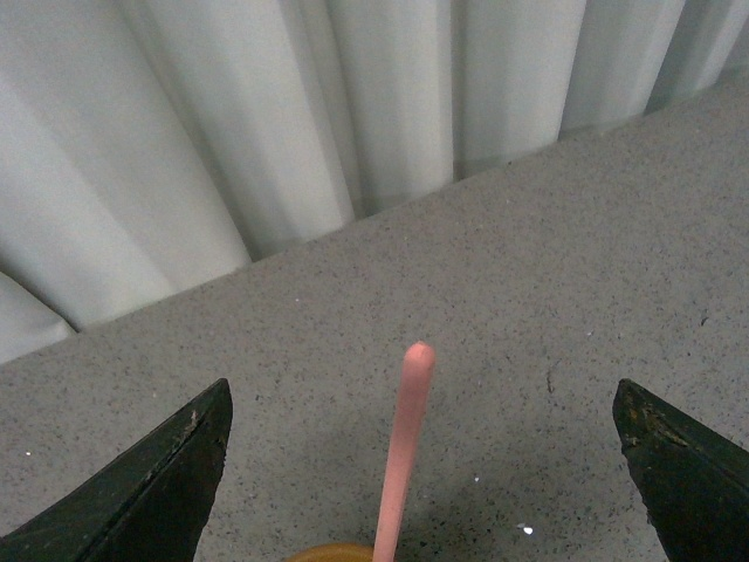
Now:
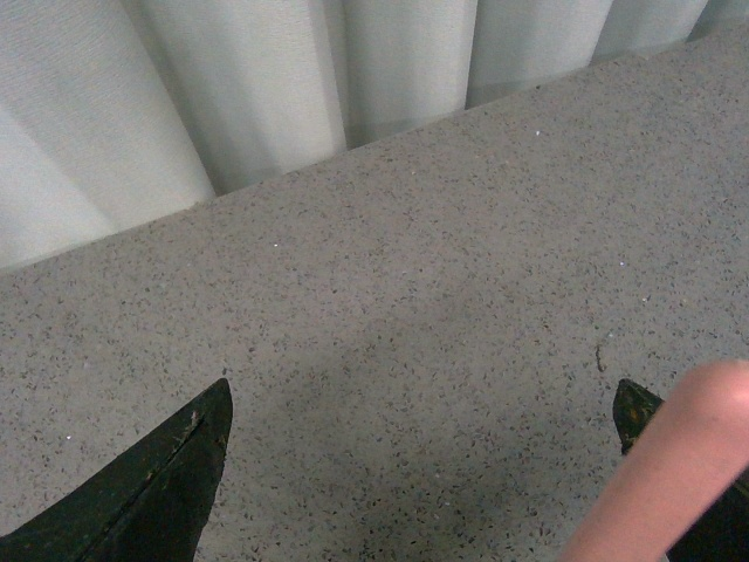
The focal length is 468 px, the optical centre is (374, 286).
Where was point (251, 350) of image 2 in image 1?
[277, 381]
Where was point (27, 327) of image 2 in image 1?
[112, 367]
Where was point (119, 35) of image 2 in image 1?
[184, 156]
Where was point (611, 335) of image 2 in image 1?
[560, 363]
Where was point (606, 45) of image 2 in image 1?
[571, 122]
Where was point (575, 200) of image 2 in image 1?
[536, 255]
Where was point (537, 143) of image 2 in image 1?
[507, 209]
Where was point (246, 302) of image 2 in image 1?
[274, 344]
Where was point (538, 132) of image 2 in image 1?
[508, 201]
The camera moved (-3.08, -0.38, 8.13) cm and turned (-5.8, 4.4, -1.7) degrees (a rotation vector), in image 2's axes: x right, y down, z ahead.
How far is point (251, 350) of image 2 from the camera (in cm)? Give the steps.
In image 1: (277, 381)
Lens distortion: small
Without the rotation = (277, 381) rotated by (5.8, -4.4, 1.7) degrees = (238, 330)
Parallax in y = 330 - 350 = -20 px
Pixels from centre = 330 - 286 = 44 px
Depth = (focal length * move down - pixels from centre * move ahead) / parallax = (468 * (-0.38) - 44 * 8.13) / (-20) = (-177.84 - 357.72) / (-20) = -535.56 / (-20) = 26.8 cm
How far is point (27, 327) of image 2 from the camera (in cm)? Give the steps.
In image 1: (112, 367)
Lens distortion: small
Without the rotation = (112, 367) rotated by (5.8, -4.4, 1.7) degrees = (64, 313)
Parallax in x = 64 - 27 = 37 px
Pixels from centre = 64 - 374 = -310 px
Depth = (focal length * move right - pixels from centre * move ahead) / parallax = (468 * (-3.08) - (-310) * 8.13) / 37 = (-1441.44 - (-2520.3)) / 37 = 1078.86 / 37 = 29.2 cm
